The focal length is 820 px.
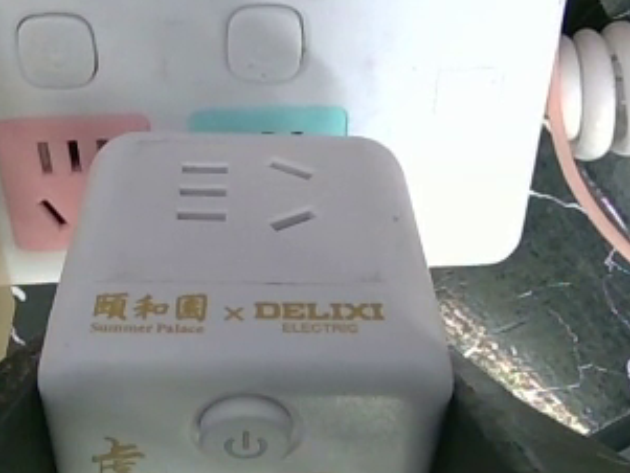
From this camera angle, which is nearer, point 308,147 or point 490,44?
point 308,147

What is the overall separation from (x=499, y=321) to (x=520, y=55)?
4.16 inches

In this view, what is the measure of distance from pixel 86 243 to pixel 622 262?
0.582 feet

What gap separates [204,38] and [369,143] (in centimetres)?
4.2

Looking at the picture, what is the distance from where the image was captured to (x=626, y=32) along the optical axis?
18.4 cm

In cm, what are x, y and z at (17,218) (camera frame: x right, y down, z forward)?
(-6.7, -0.4, 18.0)

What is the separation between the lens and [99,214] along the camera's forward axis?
12.6cm

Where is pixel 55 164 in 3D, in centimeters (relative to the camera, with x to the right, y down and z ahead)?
(-5.6, -1.6, 17.3)

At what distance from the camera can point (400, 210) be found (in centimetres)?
13.1

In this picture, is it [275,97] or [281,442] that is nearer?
[281,442]

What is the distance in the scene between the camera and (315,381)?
105mm

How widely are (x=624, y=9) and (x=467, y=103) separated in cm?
5.5

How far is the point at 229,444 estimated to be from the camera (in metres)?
0.110

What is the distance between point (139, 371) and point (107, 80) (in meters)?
0.081

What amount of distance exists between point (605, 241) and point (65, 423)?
18.0cm

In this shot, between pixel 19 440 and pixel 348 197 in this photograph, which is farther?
pixel 348 197

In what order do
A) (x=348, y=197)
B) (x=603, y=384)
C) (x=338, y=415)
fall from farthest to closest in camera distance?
(x=603, y=384)
(x=348, y=197)
(x=338, y=415)

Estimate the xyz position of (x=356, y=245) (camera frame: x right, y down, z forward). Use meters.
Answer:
(0.006, 0.001, 0.123)

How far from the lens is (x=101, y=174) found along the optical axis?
135 millimetres

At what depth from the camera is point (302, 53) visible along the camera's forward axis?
16.5 centimetres

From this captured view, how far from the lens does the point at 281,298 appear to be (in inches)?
4.43

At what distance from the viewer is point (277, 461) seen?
0.113 meters

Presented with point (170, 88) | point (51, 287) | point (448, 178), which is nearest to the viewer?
point (170, 88)
